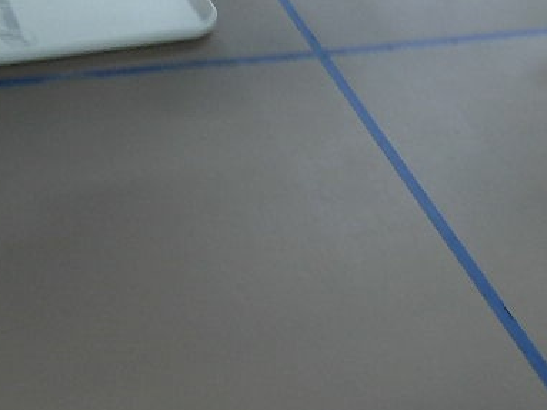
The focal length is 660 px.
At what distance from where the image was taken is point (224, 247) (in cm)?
41.5

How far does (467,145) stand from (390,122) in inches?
2.49

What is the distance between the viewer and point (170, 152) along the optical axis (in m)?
0.481

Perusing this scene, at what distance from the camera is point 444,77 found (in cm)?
58.8

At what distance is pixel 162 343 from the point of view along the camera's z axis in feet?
1.175

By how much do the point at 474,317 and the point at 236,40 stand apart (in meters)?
0.343

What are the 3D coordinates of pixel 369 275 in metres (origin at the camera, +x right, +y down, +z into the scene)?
(0.060, 0.044, 0.407)

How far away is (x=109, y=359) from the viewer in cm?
34.9

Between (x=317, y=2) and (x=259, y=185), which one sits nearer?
(x=259, y=185)

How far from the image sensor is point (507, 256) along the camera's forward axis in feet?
1.403

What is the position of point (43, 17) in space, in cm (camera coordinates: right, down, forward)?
(-20.2, -16.4, 60.1)

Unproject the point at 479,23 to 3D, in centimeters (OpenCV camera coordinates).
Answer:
(20.8, -18.3, 67.1)

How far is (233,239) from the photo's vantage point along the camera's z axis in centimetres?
42.1

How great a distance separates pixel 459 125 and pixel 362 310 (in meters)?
0.220

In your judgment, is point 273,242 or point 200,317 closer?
point 200,317

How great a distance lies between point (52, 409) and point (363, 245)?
0.209m

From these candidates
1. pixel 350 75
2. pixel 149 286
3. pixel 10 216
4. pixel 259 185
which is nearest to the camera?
pixel 149 286

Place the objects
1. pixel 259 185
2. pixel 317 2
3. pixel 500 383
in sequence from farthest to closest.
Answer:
1. pixel 317 2
2. pixel 259 185
3. pixel 500 383

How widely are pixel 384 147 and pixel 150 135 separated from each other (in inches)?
6.93

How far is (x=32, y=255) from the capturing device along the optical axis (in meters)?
0.399

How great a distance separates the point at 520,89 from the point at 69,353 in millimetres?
441

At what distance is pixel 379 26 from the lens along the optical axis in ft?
2.134

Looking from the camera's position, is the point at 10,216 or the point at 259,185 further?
the point at 259,185
